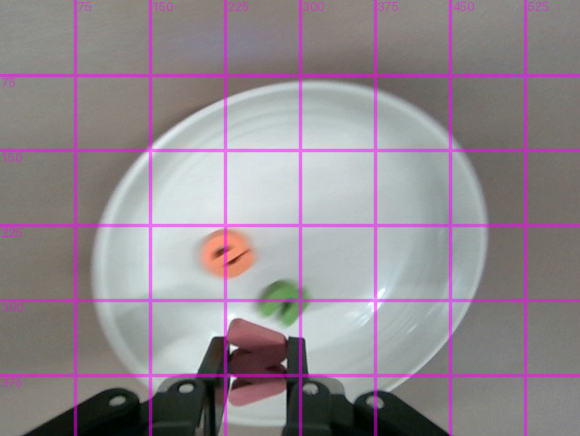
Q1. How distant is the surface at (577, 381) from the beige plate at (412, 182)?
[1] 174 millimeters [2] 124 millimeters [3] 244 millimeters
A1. 3

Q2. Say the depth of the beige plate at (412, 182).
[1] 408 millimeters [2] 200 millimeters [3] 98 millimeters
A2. 2

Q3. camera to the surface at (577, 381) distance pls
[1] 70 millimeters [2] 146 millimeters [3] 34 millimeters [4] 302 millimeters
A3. 4

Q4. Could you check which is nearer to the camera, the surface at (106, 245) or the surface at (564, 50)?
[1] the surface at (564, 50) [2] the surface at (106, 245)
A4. 2

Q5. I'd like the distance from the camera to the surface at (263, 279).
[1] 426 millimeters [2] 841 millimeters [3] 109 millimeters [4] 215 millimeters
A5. 4

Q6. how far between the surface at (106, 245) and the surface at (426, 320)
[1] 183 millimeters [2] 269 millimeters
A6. 1

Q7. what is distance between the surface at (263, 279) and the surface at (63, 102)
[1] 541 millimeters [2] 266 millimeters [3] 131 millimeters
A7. 3

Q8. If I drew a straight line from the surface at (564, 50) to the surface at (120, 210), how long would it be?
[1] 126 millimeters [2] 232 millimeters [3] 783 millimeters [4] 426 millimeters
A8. 2

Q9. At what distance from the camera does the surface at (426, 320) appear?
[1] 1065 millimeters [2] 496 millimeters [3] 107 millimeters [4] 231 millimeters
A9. 4

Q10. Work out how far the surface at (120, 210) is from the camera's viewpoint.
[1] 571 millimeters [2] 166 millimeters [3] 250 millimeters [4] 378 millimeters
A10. 2

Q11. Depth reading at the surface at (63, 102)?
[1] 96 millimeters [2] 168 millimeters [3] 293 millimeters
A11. 2

